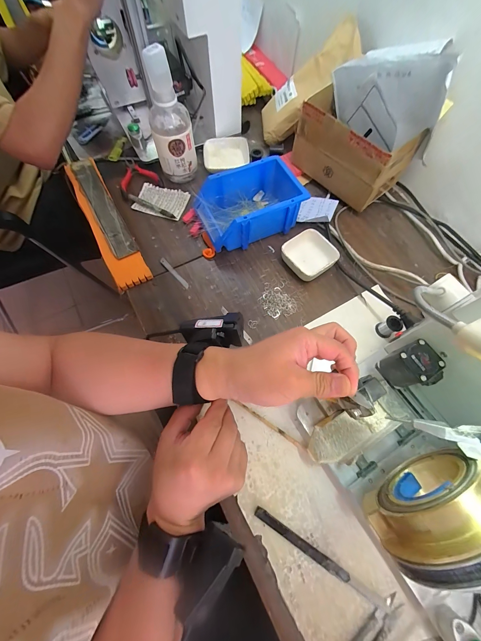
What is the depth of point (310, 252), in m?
0.463
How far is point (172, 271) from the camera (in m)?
0.482
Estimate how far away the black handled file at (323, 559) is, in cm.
32.1
